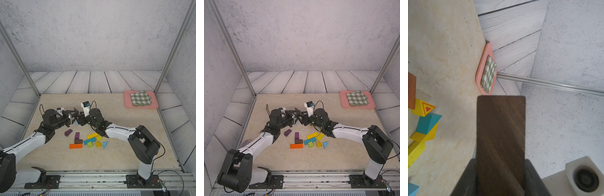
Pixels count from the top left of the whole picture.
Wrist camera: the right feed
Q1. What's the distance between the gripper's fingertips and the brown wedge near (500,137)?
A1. 1.1 inches

